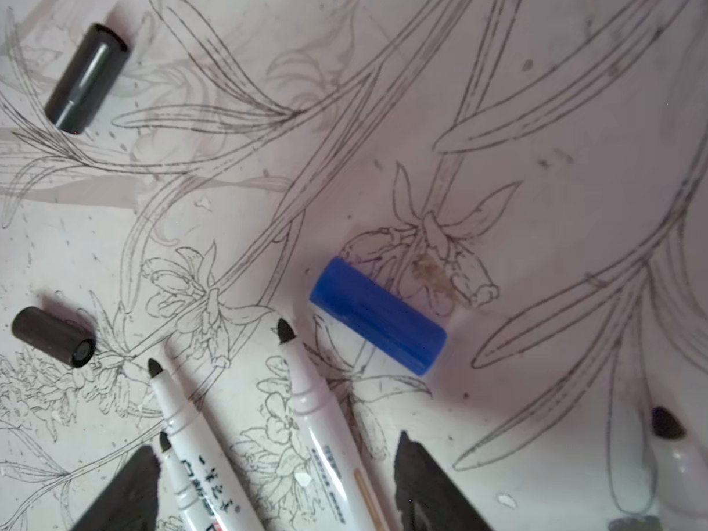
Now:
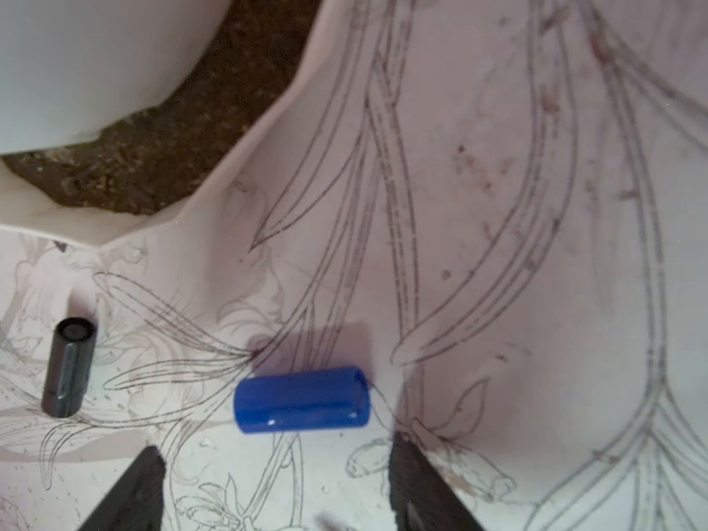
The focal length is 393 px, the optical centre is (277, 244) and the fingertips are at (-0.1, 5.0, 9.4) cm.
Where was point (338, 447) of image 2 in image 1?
[340, 229]
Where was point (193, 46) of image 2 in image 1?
out of view
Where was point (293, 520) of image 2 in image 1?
[262, 300]
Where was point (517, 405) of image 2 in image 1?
[537, 215]
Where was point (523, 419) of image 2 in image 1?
[535, 230]
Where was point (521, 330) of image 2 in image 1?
[574, 138]
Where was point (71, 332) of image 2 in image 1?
[106, 38]
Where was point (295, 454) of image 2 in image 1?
[292, 230]
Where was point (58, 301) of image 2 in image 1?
[97, 12]
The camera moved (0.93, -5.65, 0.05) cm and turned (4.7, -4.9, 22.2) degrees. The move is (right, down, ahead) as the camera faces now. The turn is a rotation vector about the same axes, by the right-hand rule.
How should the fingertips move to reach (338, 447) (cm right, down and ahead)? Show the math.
Same point in image 1: (340, 229)
Lens distortion: small
Without the rotation = (340, 229) rotated by (-4.7, 4.9, -22.2) degrees = (370, 231)
Disparity in y = 231 - 447 = -216 px
Pixels from centre = 231 - 244 = -13 px
Depth = (focal length * move down - pixels from centre * move ahead) / disparity = (393 * (-5.65) - (-13) * 0.05) / (-216) = (-2220.45 - (-0.65)) / (-216) = -2219.8 / (-216) = 10.3 cm
Right of the camera ~ 1.6 cm
Down from the camera ~ 5.0 cm
From the fingertips = (right, down, depth) - fingertips = (1.6, 5.0, 10.3) - (-0.1, 5.0, 9.4) = (1.7, 0.0, 0.9) cm
Is that point where the fingertips would close? maybe
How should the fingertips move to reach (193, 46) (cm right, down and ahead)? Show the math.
Same point in image 1: out of view, so can't triangulate
Depth ~ 8.5 cm
Right of the camera ~ -1.8 cm
Down from the camera ~ -4.0 cm
From the fingertips = (right, down, depth) - fingertips = (-1.8, -4.0, 8.5) - (-0.1, 5.0, 9.4) = (-1.7, -9.0, -0.9) cm
Is that point where the fingertips would close? no
